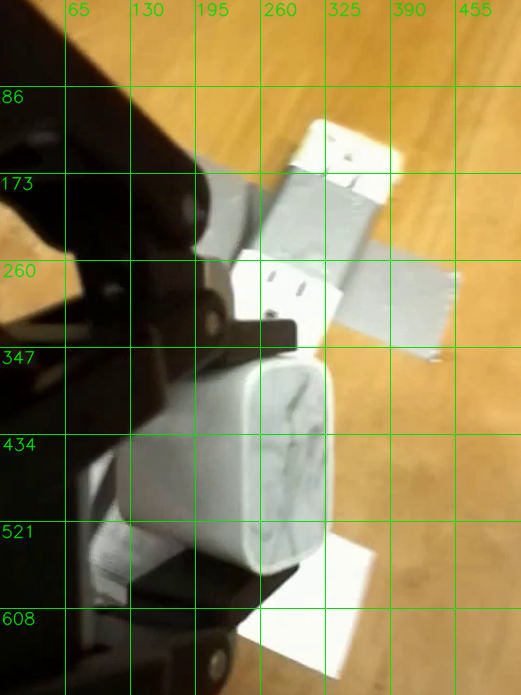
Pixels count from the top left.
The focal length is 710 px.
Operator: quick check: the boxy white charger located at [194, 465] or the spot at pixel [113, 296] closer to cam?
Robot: spot at pixel [113, 296]
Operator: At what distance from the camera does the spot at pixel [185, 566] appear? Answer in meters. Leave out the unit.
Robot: 0.149
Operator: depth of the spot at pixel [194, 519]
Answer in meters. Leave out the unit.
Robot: 0.148
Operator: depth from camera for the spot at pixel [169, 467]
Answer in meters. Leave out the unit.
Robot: 0.152
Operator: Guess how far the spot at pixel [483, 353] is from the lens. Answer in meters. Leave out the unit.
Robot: 0.316
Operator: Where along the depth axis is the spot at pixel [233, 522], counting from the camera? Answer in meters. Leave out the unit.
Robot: 0.141
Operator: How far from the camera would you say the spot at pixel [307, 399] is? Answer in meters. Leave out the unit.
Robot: 0.153
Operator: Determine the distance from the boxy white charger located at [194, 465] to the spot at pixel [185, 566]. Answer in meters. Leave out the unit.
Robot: 0.021
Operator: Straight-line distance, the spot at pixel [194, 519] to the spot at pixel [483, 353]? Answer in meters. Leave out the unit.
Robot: 0.205
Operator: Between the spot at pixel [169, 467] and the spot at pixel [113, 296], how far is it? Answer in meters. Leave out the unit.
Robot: 0.046
